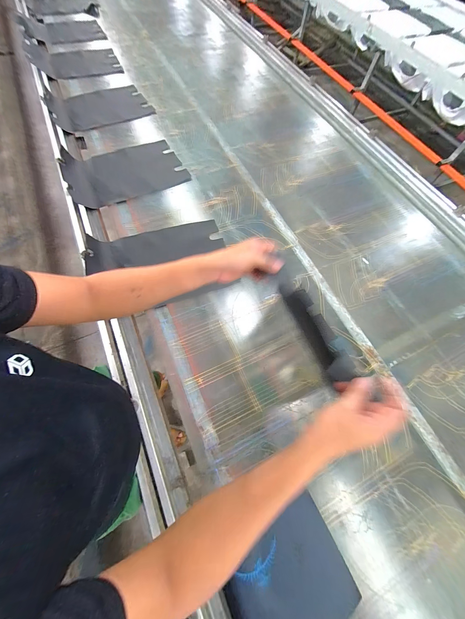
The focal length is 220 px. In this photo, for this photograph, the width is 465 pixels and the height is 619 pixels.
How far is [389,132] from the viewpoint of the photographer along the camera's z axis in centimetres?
202.6

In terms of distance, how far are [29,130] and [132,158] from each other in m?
1.73

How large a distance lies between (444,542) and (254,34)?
259.8 centimetres

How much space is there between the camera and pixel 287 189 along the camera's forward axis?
0.99m

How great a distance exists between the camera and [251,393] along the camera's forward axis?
62.5 cm

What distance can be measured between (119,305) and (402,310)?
33.71 inches

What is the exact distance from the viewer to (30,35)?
1203 mm

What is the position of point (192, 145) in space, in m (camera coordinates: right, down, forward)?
(-0.182, -0.755, 1.025)

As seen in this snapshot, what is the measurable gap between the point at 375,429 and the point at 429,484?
50.2 cm

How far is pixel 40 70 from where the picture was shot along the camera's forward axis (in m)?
1.05

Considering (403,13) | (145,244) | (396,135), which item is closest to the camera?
(145,244)

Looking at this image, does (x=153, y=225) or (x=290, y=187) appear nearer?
(x=153, y=225)

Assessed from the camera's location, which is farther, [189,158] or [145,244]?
[189,158]

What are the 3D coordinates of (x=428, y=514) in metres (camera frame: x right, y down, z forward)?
(0.470, 0.492, 0.534)

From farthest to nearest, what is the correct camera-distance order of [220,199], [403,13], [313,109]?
[403,13]
[313,109]
[220,199]

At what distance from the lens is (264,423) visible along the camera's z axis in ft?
1.96

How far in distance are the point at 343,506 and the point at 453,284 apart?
0.80m

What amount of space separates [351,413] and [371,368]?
454 mm

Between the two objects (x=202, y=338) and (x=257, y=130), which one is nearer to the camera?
(x=202, y=338)

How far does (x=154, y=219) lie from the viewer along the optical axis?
851 mm

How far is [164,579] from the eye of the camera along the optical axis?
239 millimetres

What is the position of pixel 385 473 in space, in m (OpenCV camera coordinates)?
(0.389, 0.418, 0.569)

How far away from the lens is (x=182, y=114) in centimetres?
110.6
